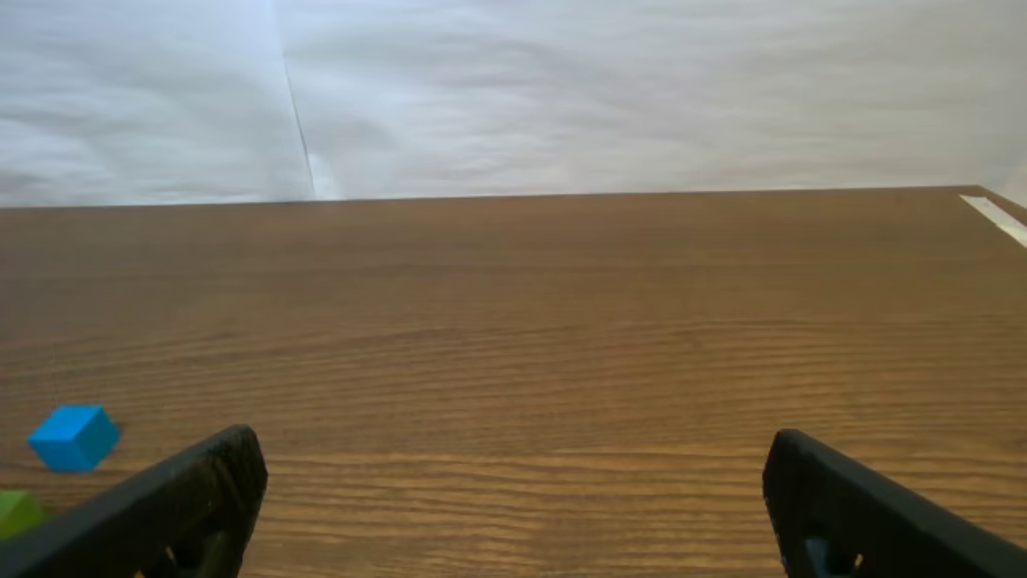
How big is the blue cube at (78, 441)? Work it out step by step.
True size ≈ 4.0 cm
Edges: (53, 413), (98, 463)
Apparent size = √((98 − 53)² + (463 − 413)²) = 67 px
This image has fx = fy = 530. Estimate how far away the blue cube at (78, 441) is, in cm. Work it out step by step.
Distance = focal length × true size / apparent size = 530 × 4.0 / 67 = 31.6 cm
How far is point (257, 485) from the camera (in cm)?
9.8
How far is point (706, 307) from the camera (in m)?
0.43
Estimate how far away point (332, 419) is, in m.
0.34
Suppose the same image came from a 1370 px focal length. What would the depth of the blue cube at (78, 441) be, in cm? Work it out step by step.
Distance = focal length × true size / apparent size = 1370 × 4.0 / 67 = 81.8 cm
